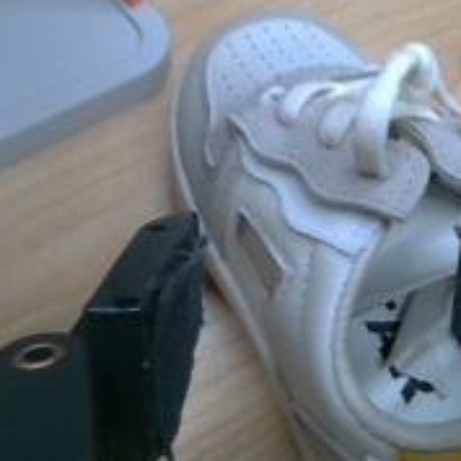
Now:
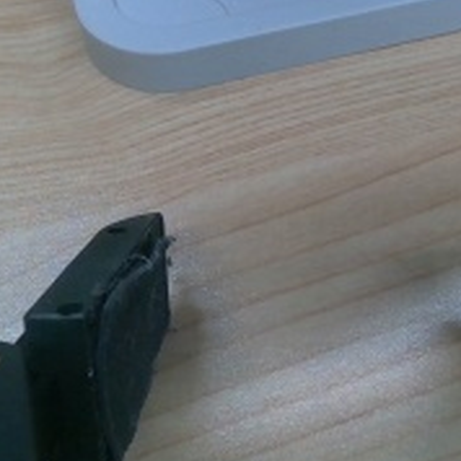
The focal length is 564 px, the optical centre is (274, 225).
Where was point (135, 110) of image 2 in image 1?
out of view
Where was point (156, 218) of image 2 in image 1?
on the gripper
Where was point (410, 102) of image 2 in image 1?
out of view
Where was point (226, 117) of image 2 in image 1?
out of view
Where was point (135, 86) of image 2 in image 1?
out of view
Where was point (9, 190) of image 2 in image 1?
out of view
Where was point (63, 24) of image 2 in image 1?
out of view
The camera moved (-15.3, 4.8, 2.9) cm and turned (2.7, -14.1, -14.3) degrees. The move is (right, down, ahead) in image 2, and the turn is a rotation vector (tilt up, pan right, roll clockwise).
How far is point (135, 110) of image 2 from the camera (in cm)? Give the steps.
Same point in image 1: out of view, so can't triangulate
Depth ~ 13.4 cm
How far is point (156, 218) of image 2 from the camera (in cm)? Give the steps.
Same point in image 1: it moves with the camera, so can't triangulate
Depth ~ 9.5 cm
